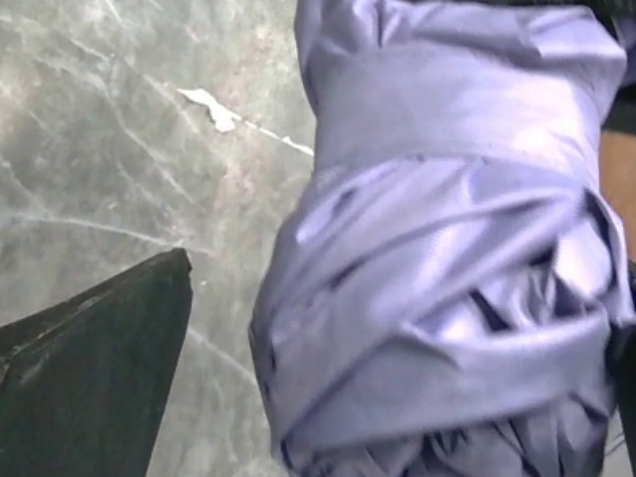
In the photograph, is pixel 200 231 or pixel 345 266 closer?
pixel 345 266

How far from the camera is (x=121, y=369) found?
0.12 meters

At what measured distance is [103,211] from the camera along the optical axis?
1.168ft

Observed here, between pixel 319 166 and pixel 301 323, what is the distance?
36 millimetres

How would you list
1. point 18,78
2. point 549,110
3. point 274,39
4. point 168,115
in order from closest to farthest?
point 549,110, point 18,78, point 168,115, point 274,39

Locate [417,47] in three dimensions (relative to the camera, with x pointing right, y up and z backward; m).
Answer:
(0.021, 0.040, -0.143)

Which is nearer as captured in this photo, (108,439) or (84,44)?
(108,439)

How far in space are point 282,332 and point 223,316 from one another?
0.28m

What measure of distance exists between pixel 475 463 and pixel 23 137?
11.41 inches

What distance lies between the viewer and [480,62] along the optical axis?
139mm

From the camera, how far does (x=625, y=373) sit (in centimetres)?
12.7

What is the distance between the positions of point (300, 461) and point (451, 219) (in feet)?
0.15

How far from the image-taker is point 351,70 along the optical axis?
0.480 feet

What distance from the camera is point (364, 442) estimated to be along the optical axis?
107mm

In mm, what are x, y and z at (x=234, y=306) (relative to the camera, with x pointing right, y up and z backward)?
(-44, -36, -393)

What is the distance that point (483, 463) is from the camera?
0.11 meters

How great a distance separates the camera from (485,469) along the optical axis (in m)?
0.11

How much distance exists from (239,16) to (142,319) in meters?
0.30

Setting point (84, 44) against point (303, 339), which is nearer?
point (303, 339)

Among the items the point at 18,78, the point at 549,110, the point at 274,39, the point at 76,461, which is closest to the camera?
the point at 76,461

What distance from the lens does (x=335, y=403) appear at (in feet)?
0.36

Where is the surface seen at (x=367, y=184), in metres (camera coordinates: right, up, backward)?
(0.009, 0.010, -0.125)

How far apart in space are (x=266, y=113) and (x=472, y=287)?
0.32m
